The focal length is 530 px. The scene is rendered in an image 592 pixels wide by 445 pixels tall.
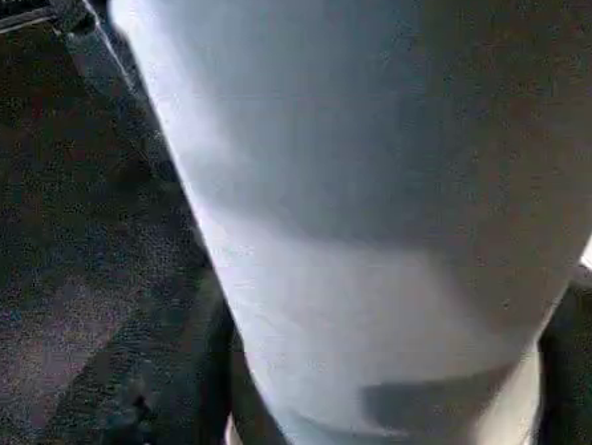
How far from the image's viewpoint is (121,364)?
74 millimetres

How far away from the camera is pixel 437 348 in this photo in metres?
0.063

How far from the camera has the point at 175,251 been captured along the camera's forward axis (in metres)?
0.195

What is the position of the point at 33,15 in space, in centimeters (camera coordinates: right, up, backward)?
(-13.9, 11.1, -29.2)

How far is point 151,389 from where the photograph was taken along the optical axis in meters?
0.070

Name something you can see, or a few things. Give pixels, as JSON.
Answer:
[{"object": "leg", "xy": [367, 172]}]

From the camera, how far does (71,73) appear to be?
0.866ft

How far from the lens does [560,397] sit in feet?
0.255

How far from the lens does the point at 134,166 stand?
221mm

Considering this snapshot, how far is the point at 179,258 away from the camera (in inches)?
7.58
